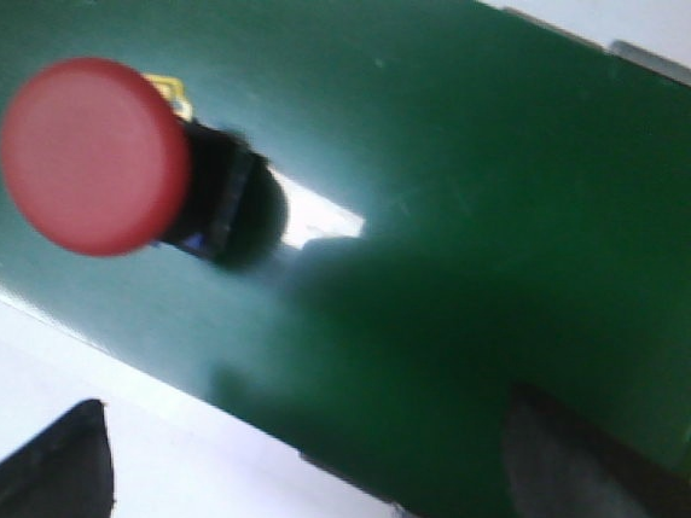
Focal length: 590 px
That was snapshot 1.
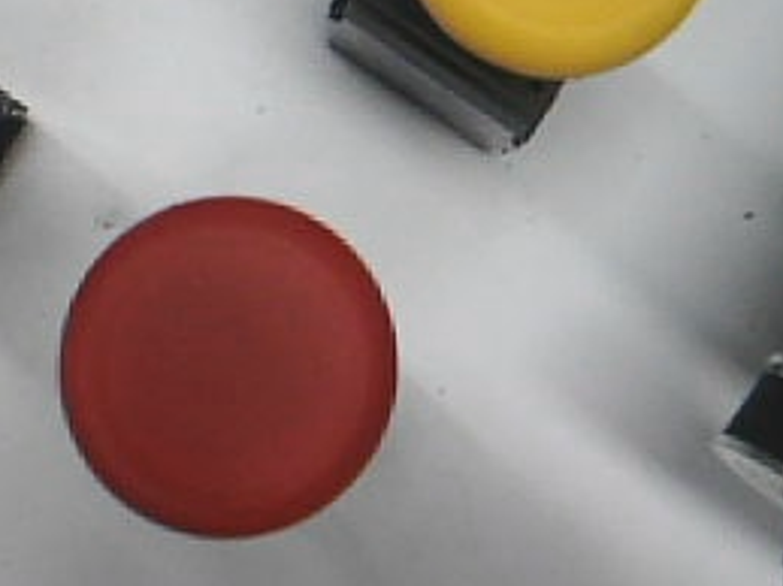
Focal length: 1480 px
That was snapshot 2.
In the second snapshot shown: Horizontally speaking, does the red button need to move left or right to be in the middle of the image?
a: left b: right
b
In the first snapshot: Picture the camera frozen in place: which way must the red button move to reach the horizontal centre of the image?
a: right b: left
a
